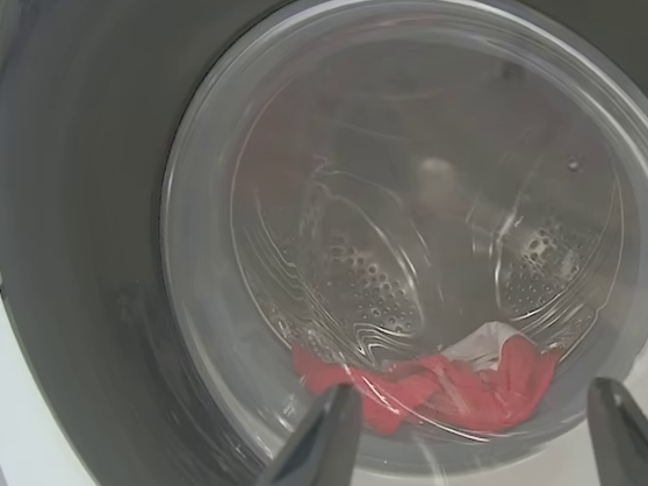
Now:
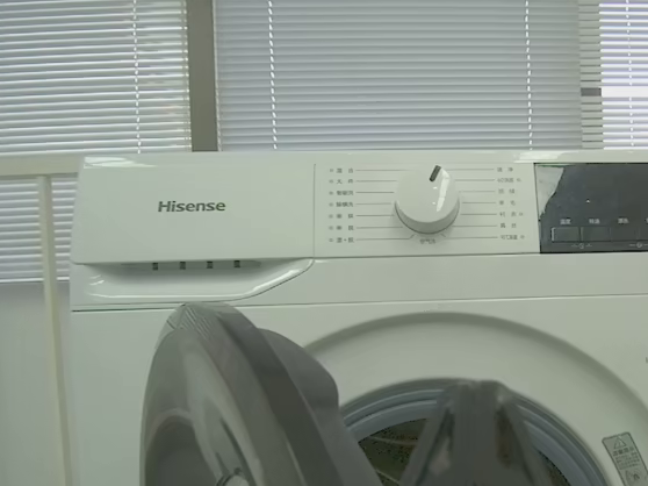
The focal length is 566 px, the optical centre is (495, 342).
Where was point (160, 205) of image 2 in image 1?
out of view
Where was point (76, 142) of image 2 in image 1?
out of view
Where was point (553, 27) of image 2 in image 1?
out of view
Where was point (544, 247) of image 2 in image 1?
out of view
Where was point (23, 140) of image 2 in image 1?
out of view
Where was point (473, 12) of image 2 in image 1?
out of view
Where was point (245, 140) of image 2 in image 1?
out of view
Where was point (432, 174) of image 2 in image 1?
out of view
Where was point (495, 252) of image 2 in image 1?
out of view
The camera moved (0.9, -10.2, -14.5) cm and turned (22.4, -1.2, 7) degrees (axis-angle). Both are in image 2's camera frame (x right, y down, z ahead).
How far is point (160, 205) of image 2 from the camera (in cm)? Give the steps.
Match in image 1: out of view, so can't triangulate
Depth ≈ 46.6 cm
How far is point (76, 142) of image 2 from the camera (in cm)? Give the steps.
Match in image 1: out of view, so can't triangulate
Depth ≈ 140.5 cm
